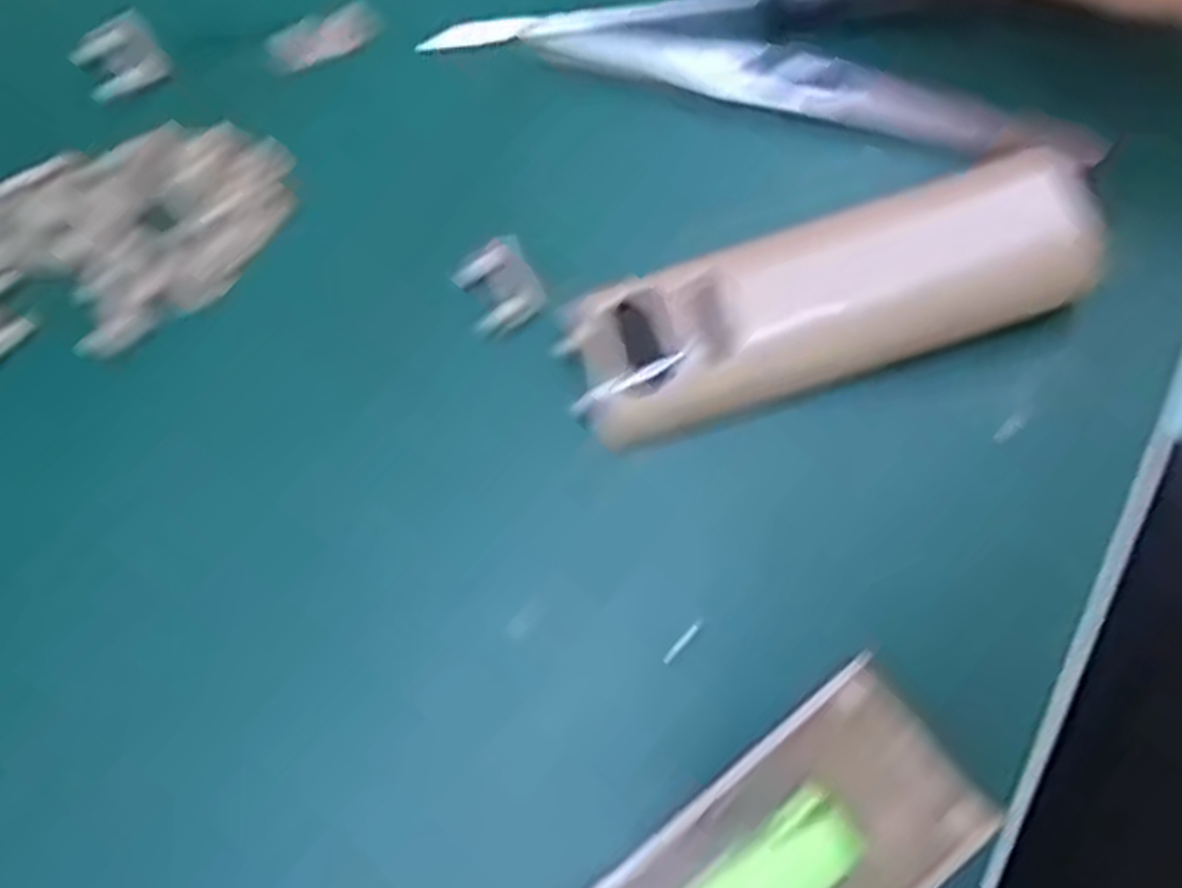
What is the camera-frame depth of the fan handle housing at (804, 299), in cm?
23.6
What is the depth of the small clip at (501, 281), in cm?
25.3
